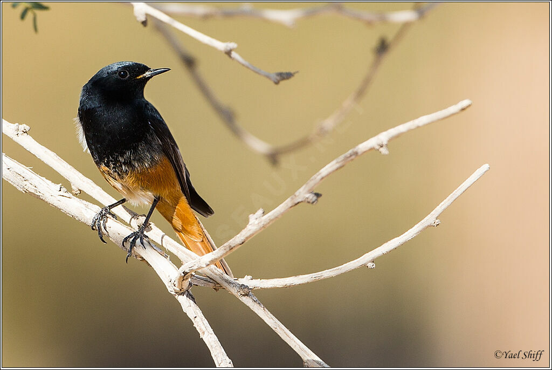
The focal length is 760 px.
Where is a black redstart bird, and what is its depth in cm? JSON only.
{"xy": [138, 155], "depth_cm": 40.2}
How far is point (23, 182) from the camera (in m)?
0.367
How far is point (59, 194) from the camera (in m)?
0.364
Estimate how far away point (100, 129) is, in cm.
39.0
